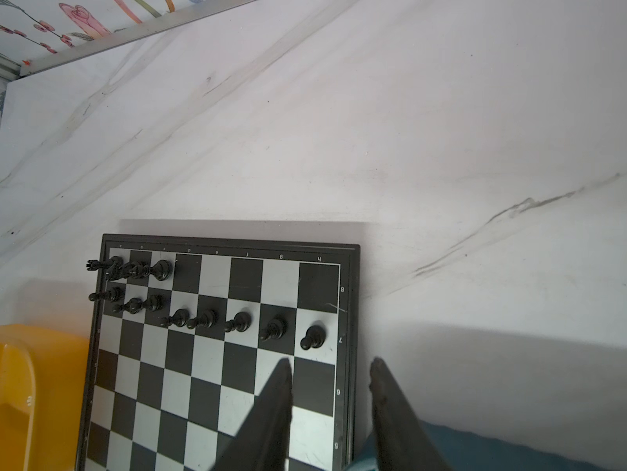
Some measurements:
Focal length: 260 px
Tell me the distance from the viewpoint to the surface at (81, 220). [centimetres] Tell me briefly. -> The distance between the lens and the surface at (81, 220) is 39.1 centimetres.
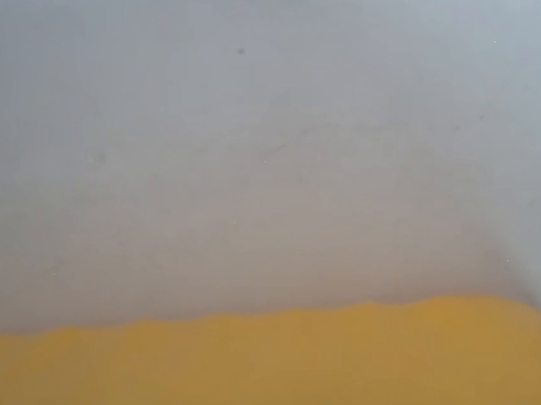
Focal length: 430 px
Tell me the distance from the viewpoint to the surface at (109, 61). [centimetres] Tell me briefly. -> The distance between the lens and the surface at (109, 61) is 9.2 centimetres.
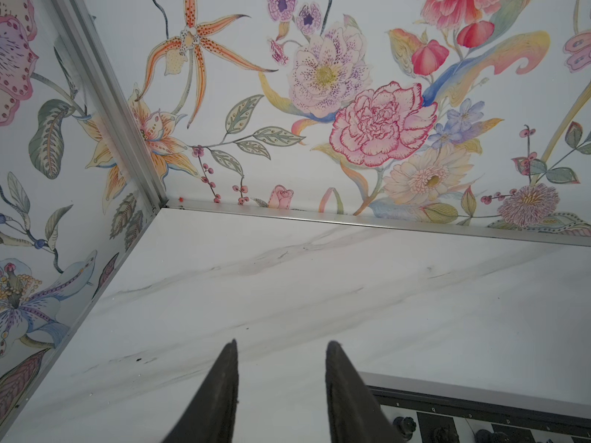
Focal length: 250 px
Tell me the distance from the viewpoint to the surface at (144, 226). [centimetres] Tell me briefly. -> The distance between the lens and the surface at (144, 226) is 53.2 centimetres.
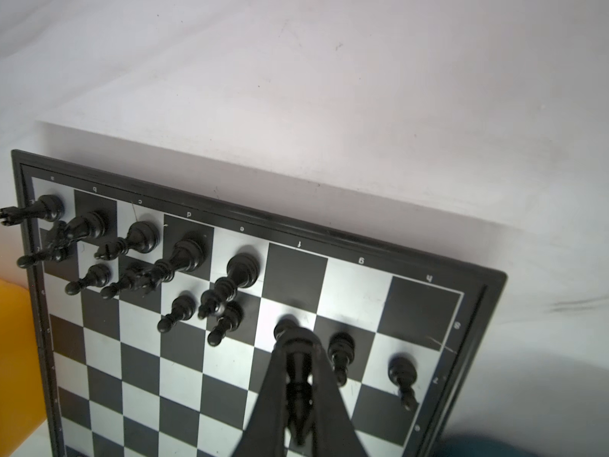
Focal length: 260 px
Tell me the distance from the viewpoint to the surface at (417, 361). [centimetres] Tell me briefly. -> The distance between the lens and the surface at (417, 361) is 15.3 centimetres.
